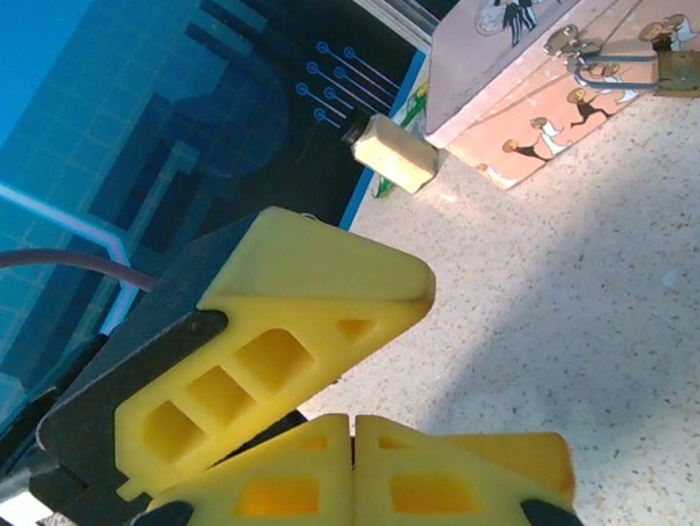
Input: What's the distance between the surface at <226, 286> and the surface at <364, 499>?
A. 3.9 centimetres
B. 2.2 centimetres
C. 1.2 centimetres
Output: A. 3.9 centimetres
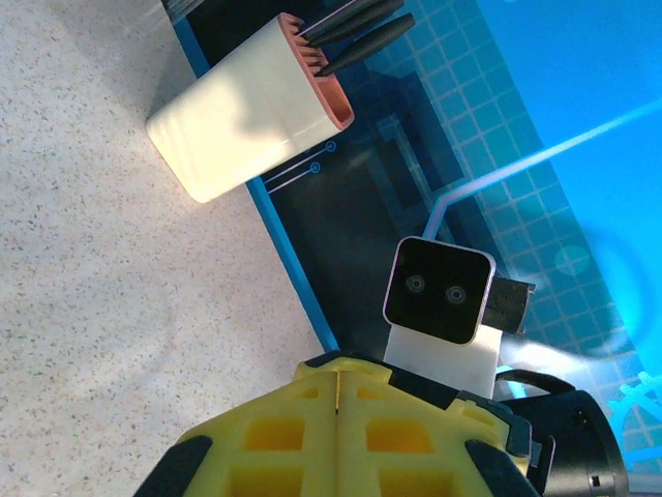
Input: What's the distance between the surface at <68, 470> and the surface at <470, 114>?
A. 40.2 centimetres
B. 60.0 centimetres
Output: B. 60.0 centimetres
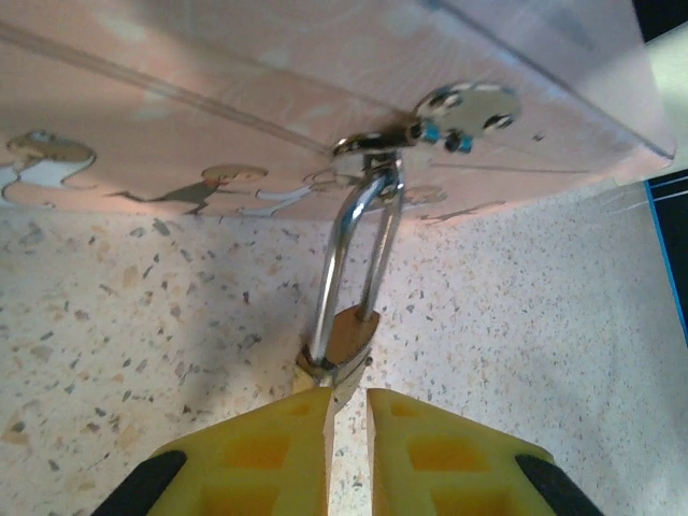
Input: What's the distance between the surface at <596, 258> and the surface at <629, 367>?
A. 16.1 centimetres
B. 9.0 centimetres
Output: B. 9.0 centimetres
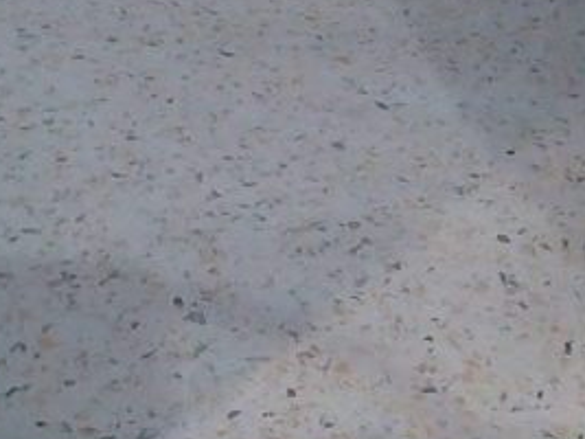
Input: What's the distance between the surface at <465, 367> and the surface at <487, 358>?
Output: 0.7 centimetres
